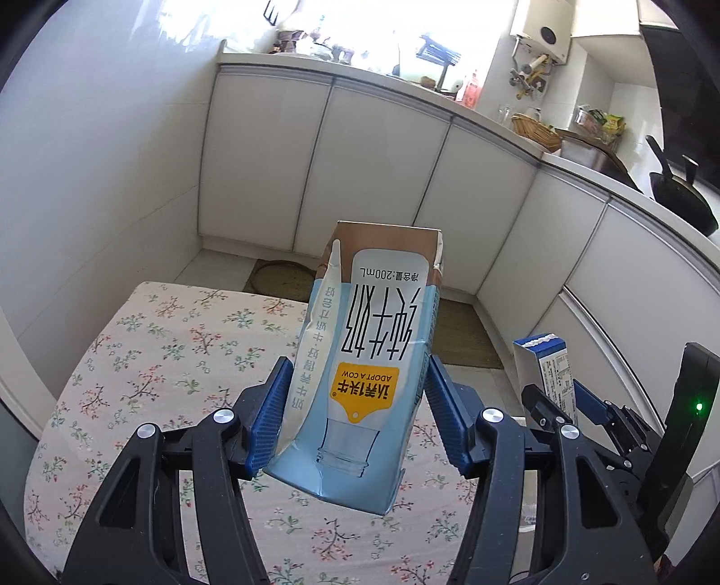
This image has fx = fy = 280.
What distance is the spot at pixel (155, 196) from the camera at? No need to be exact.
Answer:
0.58 m
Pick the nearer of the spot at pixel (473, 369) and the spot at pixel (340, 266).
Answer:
the spot at pixel (340, 266)
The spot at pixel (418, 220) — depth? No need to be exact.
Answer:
0.97 m
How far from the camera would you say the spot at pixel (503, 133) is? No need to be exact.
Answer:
0.75 m
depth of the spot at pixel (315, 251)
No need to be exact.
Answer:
1.03 m
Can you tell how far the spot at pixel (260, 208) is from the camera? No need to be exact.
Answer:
0.91 m
